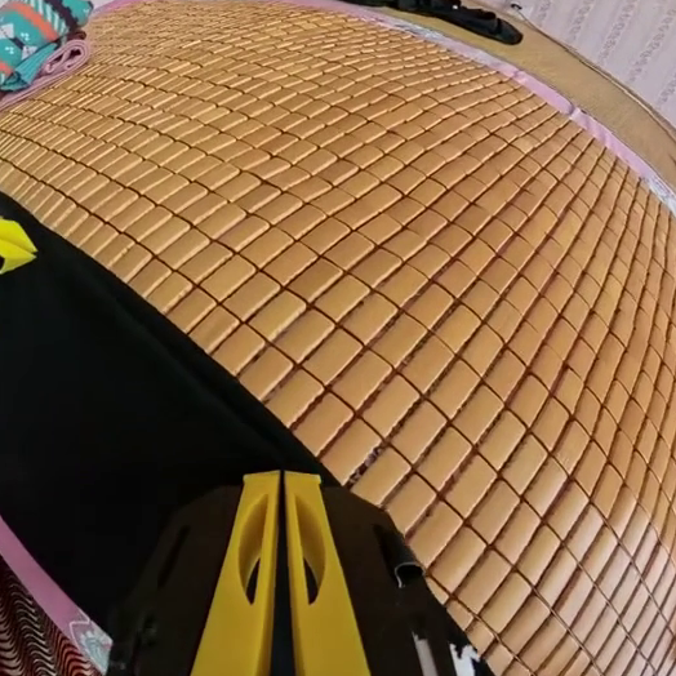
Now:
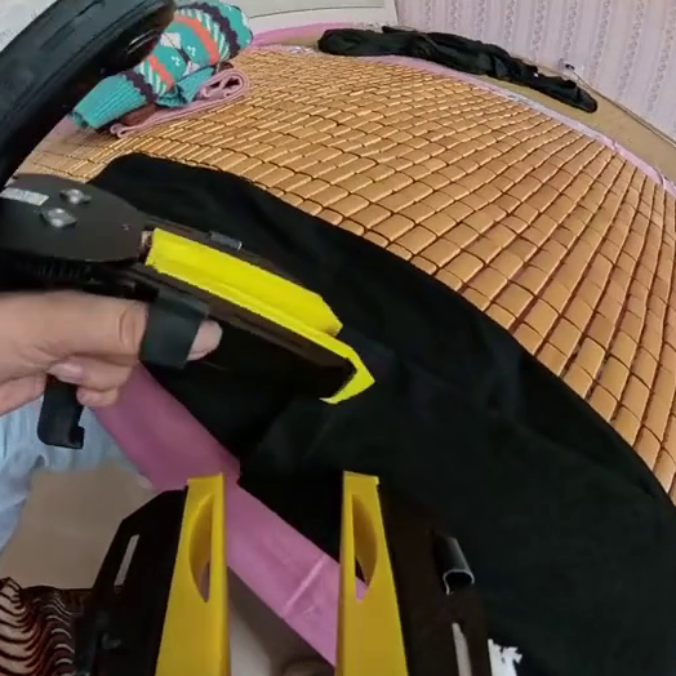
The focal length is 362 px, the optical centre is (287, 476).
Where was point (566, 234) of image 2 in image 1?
[344, 168]
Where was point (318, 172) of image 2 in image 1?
[85, 154]
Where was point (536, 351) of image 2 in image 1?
[202, 321]
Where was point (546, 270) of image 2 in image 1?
[273, 218]
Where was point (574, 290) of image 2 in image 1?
[305, 236]
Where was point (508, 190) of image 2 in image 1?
[292, 128]
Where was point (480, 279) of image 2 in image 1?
[175, 247]
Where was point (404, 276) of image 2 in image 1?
[75, 270]
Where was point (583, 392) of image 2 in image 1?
[247, 362]
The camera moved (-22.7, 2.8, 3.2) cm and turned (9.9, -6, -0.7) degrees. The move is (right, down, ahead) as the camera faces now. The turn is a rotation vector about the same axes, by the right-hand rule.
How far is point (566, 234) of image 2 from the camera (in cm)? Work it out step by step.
In image 1: (344, 168)
Lens distortion: too large to triangulate
Depth by eye ≈ 27.9 cm
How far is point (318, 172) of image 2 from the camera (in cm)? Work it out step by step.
In image 1: (85, 154)
Lens distortion: too large to triangulate
Depth by eye ≈ 32.5 cm
